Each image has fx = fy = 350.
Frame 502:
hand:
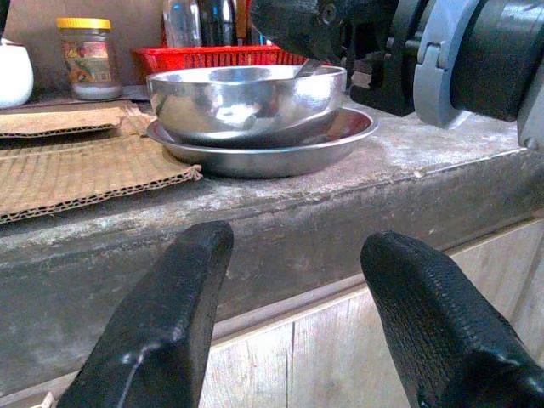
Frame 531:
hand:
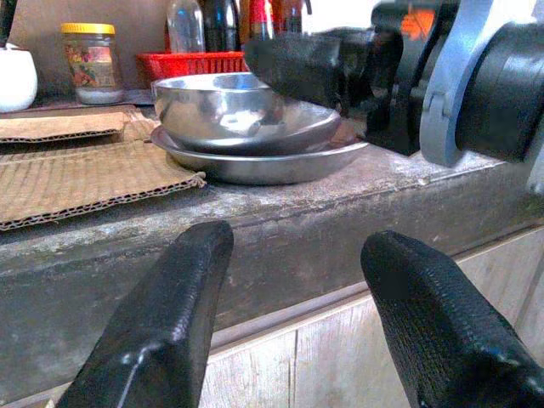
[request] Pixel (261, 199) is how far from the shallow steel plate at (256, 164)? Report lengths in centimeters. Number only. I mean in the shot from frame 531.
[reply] 2.3
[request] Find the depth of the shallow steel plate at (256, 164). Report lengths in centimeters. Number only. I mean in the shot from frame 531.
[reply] 20.7
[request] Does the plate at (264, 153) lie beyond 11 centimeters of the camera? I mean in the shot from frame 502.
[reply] Yes
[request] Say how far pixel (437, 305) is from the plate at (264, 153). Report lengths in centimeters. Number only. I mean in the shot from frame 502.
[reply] 15.3
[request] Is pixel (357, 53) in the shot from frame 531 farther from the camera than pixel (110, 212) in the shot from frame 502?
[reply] No
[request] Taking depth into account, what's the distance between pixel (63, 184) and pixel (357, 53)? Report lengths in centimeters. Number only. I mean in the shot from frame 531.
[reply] 20.6
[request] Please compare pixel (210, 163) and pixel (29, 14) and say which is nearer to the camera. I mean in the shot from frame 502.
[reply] pixel (210, 163)
